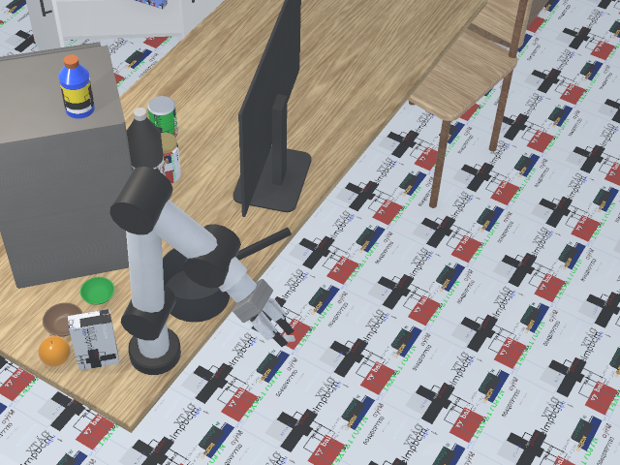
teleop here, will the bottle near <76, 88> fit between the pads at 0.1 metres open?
Yes.

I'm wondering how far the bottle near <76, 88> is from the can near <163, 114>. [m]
0.63 metres.

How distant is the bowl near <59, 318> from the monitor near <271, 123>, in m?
0.70 metres.

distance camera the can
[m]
2.93 metres.

